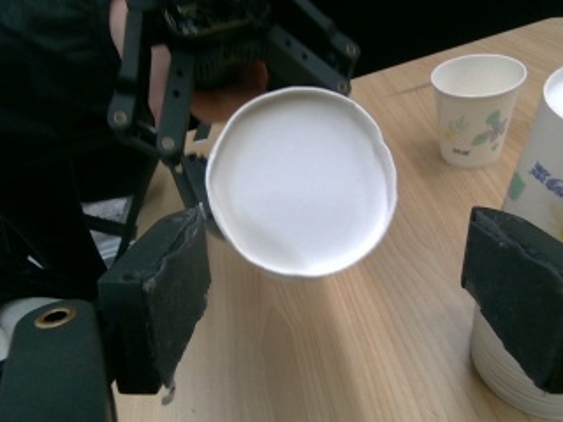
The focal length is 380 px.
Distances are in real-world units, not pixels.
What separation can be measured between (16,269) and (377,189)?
392 millimetres

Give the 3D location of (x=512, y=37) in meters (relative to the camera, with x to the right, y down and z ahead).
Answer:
(0.312, -0.234, 0.493)

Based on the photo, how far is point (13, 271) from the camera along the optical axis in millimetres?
375

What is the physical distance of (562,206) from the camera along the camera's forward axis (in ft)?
0.377

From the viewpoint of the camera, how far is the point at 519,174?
0.431ft

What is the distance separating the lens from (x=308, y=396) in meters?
0.240

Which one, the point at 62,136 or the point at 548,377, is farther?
the point at 62,136

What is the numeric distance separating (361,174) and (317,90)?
0.027 m

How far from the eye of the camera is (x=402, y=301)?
26.8 cm

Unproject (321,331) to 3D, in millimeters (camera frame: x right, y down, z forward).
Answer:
(28, 85, 269)

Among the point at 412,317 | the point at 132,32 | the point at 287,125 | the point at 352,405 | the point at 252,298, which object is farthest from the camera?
the point at 252,298

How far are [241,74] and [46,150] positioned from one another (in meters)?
0.249

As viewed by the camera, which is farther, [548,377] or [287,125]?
[287,125]

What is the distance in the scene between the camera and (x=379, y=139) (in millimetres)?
106

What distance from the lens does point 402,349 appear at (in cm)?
24.4

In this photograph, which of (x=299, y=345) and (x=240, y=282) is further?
(x=240, y=282)

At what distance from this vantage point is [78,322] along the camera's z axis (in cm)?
6.4

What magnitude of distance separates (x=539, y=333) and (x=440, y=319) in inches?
7.78

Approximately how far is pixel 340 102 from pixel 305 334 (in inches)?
7.96

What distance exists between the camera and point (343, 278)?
11.64 inches

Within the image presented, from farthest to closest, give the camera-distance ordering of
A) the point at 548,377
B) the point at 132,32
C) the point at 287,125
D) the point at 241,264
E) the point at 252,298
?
1. the point at 241,264
2. the point at 252,298
3. the point at 132,32
4. the point at 287,125
5. the point at 548,377

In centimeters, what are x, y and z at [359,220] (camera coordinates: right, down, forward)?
(2.3, 0.3, 11.0)

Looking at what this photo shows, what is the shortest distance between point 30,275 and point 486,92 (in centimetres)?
46.6
